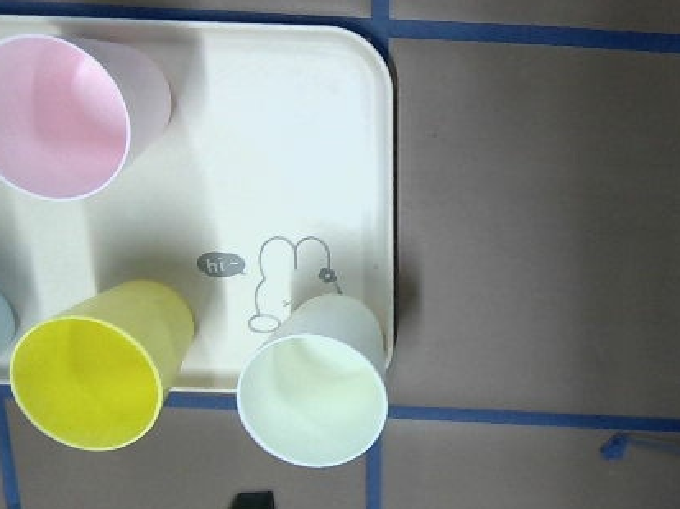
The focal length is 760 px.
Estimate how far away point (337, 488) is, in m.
0.505
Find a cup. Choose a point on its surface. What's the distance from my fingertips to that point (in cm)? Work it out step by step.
Where the fingertips would meet: pixel (514, 506), depth ≈ 16.0 cm
Cup: pixel (92, 370), depth ≈ 43.4 cm
Forward = object depth - fingertip depth = 43.4 - 16.0 = 27.4 cm
Right of the fingertips ≈ -21.9 cm
Down from the fingertips ≈ 2.1 cm
Straight-line distance = sqrt(forward^2 + right^2 + down^2) = sqrt(27.4^2 + (-21.9)^2 + 2.1^2) = 35.1 cm
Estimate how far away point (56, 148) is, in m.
0.393
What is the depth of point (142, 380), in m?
0.443
